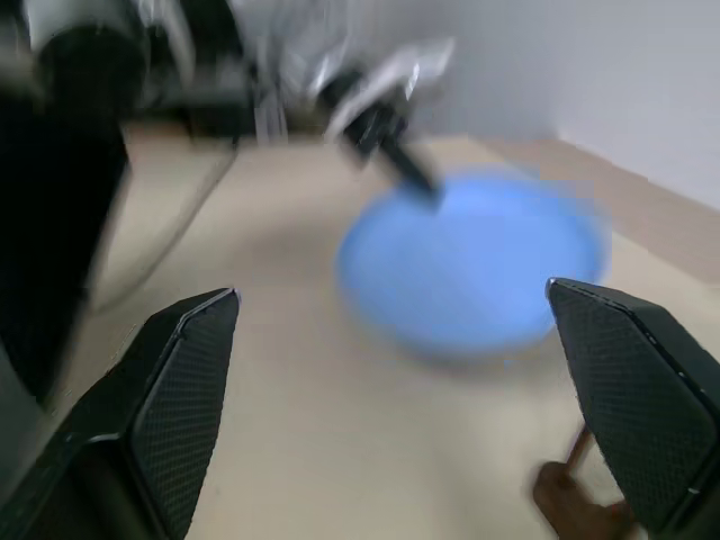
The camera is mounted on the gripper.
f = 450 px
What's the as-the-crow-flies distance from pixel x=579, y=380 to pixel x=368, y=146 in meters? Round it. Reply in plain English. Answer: Close to 0.27 meters.
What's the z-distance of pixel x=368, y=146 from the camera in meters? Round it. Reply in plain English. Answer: I'd estimate 0.33 meters.
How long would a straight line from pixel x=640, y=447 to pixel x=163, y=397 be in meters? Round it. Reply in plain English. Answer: 0.07 meters
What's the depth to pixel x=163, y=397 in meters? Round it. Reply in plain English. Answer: Around 0.06 meters.
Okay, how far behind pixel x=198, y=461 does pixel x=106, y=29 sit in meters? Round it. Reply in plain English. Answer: Approximately 0.17 meters.
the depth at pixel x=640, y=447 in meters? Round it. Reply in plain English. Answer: Roughly 0.07 meters.
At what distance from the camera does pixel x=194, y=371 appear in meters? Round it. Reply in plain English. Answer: The camera is 0.07 meters from pixel x=194, y=371.
